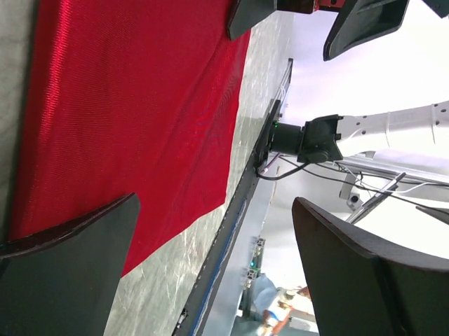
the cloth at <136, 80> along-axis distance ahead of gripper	0.036 m
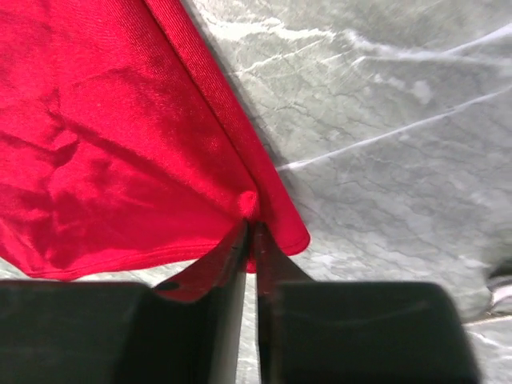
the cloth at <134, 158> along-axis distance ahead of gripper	0.028 m
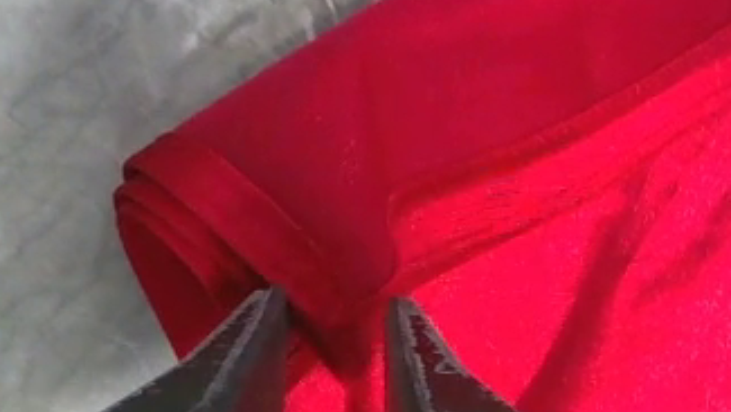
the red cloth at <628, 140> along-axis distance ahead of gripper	0.071 m
